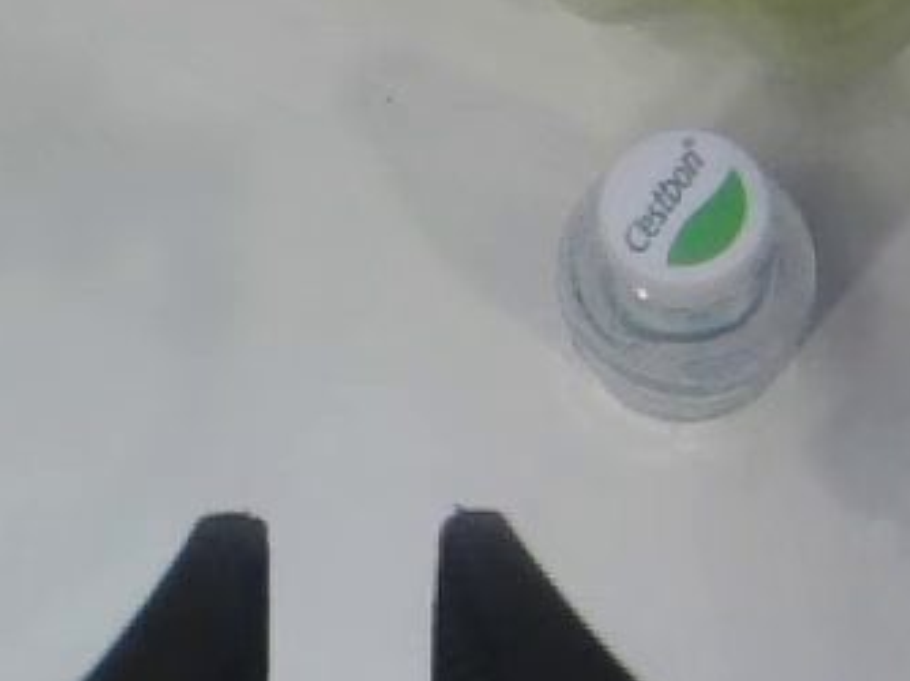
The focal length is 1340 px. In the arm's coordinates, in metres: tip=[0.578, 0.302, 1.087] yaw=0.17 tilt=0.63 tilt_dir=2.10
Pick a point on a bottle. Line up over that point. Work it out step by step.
Bottle: at (687, 262)
Spot straight below the gripper: (587, 576)
Gap right in the picture: about 0.033 m
Gap up in the picture: about 0.059 m
Picture right, in the arm's axes = (cos(yaw), sin(yaw)) = (cos(0.17), sin(0.17)) = (0.986, 0.169)
Picture up, in the arm's axes = (-sin(yaw), cos(yaw)) = (-0.169, 0.986)
Move = gap right * picture right + gap up * picture up = 0.033 * (0.986, 0.169) + 0.059 * (-0.169, 0.986) = (0.023, 0.064) m
New position = tip + move = (0.578, 0.302) + (0.023, 0.064) = (0.601, 0.366) m
Length of the move = sqrt(0.023^2 + 0.064^2) = 0.068 m
Lined up before the move (within 0.02 m)? 0.068 >= 0.02, so no
